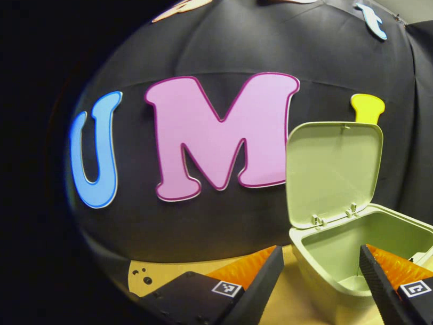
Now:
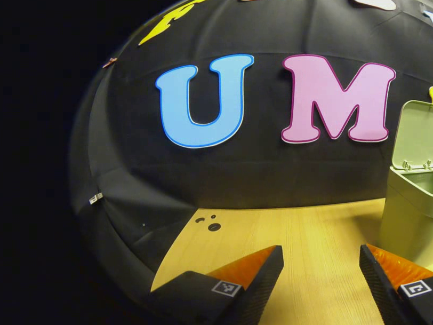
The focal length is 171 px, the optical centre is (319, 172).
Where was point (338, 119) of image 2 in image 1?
[220, 163]
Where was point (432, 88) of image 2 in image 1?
[355, 97]
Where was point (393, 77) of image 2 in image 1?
[296, 88]
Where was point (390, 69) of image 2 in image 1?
[292, 78]
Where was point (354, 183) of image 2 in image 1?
[267, 234]
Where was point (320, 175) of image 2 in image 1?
[219, 232]
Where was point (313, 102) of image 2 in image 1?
[182, 145]
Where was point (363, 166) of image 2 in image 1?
[271, 215]
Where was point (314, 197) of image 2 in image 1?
[225, 255]
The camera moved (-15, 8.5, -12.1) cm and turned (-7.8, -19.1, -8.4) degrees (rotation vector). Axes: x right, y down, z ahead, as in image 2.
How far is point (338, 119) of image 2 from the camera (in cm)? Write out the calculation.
Same point in image 1: (220, 163)
Lens distortion: too large to triangulate
Depth by eye ≈ 49.4 cm
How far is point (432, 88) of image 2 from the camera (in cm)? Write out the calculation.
Same point in image 1: (355, 97)
Lens distortion: too large to triangulate
Depth by eye ≈ 48.3 cm
